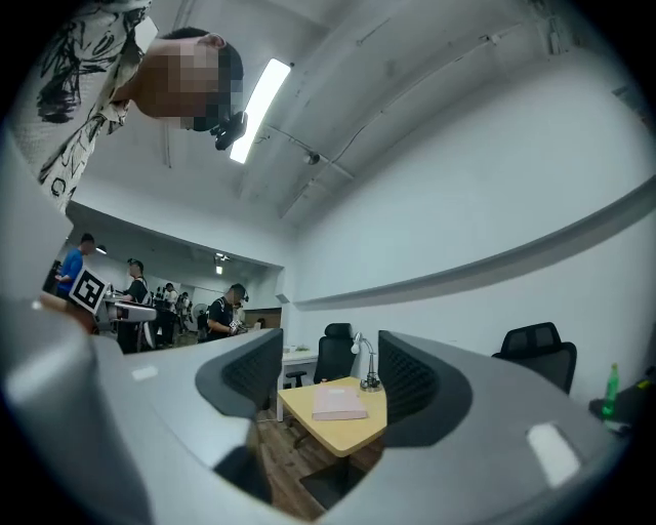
### depth from camera for the spot at pixel <383, 182>
A rough figure will do.
About 1.6 m from the camera.

### Is it the spot at pixel <297, 369> or the spot at pixel <409, 160> that's closer to the camera?
The closer one is the spot at pixel <409, 160>.

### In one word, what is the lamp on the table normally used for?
Lighting

### From the camera, how far is the pink book at pixel <337, 401>? A rough figure will do.
Close to 0.6 m.

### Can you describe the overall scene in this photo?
This is a wide fisheye view of an indoor workspace with white walls and a ceiling with exposed pipes. There is a small table with a few things on it, with office chairs nearby. Several people are standing in the background, and one person is close to the camera at the upper left.

### camera to the spot at pixel <392, 134> distance pls
A rough figure will do.
1.4 m from the camera.

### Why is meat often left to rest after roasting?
Resting lets the juices settle back into the meat so that fewer run out when it is cut.

